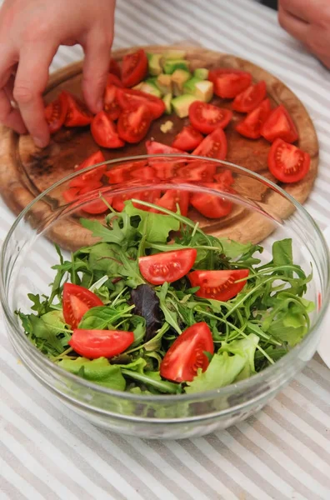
From where this photo was taken, how far away is the red tomato wedge at [100, 342]?
Answer:
Estimated at 70.9 cm.
What depth would a depth sensor at the camera report for the point at [326, 129]?
Answer:
It's 97.9 cm away.
Which has more distance from the camera: the salad greens pile at [172, 303] or the point at [20, 2]?
Answer:
The point at [20, 2] is more distant.
